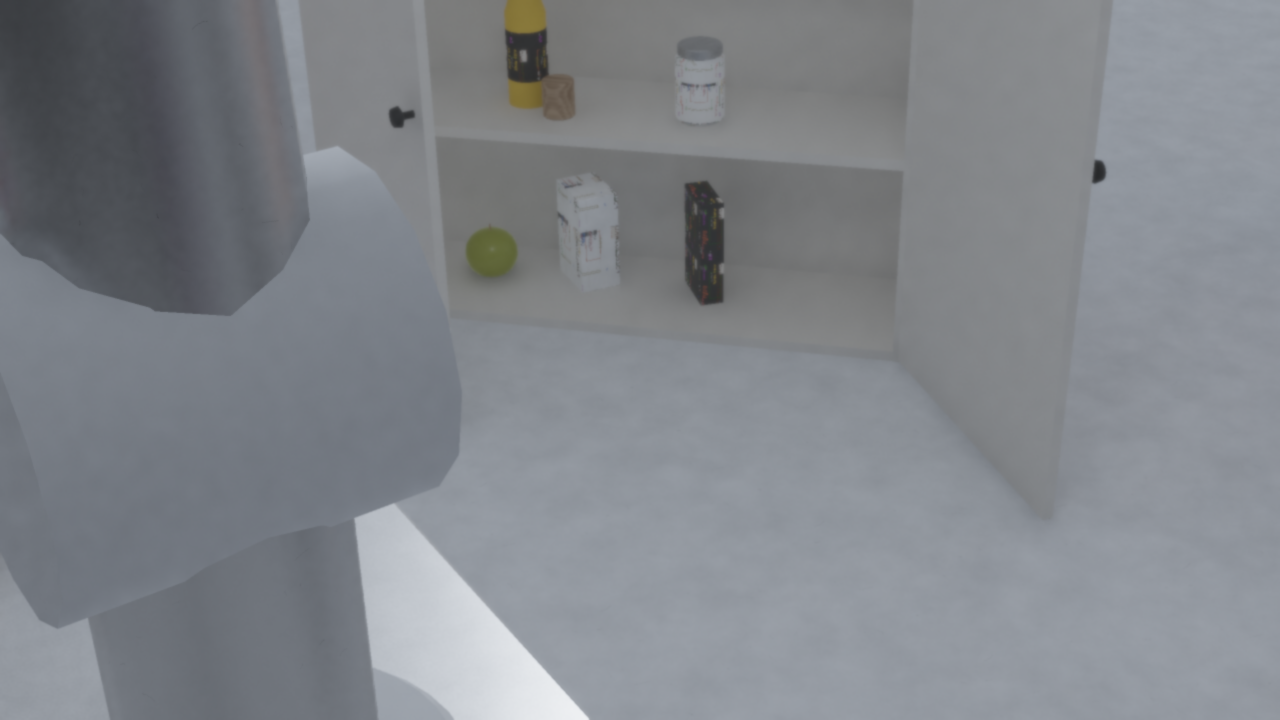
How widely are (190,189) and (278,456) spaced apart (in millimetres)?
64

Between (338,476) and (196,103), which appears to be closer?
(196,103)

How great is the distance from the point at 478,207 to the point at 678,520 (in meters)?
0.837

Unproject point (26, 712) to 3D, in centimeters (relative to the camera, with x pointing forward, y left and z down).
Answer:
(58.1, 20.4, 11.7)

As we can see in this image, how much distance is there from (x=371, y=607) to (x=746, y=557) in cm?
150.5

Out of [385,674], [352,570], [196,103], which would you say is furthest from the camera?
[385,674]

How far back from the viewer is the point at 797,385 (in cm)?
246.2

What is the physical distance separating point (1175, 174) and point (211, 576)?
2874mm

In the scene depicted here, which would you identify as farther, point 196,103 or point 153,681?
point 153,681

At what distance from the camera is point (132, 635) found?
43.4cm

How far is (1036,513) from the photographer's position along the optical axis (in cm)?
217.2

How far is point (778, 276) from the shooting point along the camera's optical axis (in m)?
2.723

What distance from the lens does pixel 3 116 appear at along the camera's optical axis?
37.5 centimetres

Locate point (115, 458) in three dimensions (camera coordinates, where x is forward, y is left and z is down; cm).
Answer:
(38.0, 11.4, 2.1)

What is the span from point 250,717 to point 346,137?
2.036 metres

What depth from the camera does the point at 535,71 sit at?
252.8cm

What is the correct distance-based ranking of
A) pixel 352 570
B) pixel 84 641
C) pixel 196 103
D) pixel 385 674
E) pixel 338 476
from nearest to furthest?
pixel 196 103 → pixel 338 476 → pixel 352 570 → pixel 385 674 → pixel 84 641

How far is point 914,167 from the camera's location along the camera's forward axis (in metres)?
2.349

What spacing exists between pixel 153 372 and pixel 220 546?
0.161 feet

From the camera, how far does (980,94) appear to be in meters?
2.132

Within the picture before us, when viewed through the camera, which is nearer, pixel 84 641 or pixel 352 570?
pixel 352 570

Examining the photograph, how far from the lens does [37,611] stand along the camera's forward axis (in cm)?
42.2

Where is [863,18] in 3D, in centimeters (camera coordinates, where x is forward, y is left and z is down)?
(251.8, -32.2, -49.1)
